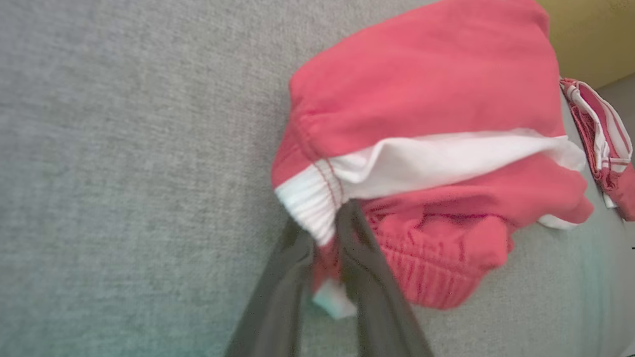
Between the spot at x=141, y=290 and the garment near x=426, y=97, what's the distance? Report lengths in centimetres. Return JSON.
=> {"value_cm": 11.1}
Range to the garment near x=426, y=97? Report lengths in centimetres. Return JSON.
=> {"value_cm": 11.7}
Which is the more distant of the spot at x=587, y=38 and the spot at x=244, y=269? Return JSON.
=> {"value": "spot at x=587, y=38"}
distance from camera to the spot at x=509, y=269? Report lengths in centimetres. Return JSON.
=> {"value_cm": 18.6}
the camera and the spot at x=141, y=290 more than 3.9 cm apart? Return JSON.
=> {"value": true}
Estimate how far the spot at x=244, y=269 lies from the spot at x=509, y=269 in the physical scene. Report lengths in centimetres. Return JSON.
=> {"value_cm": 17.1}
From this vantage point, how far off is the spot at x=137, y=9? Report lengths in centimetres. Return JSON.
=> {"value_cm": 9.3}
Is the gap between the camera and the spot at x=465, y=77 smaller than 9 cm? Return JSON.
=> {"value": false}
